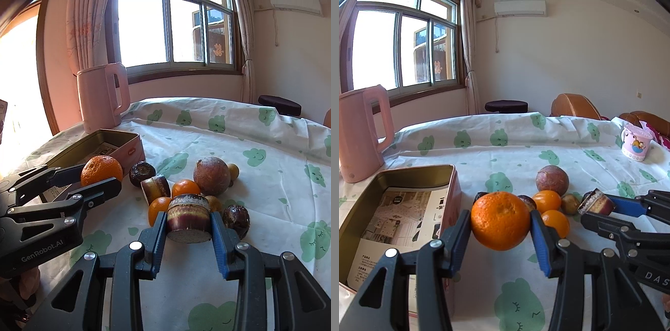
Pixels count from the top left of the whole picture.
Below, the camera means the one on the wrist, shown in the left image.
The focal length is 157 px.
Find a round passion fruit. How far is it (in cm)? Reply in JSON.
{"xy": [212, 175], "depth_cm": 17.4}
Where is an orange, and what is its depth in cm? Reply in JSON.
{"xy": [100, 169], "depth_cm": 12.9}
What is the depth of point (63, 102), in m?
0.75
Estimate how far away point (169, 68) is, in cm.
124.1
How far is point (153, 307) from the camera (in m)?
0.10
